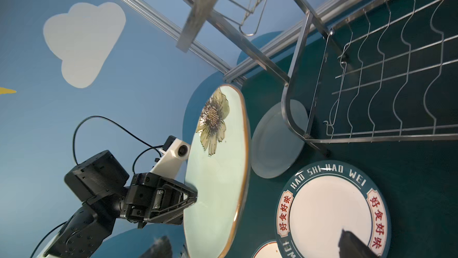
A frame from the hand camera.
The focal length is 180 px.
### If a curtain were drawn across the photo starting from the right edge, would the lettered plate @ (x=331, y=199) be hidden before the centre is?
yes

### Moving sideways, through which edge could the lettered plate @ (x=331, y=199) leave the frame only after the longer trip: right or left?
left

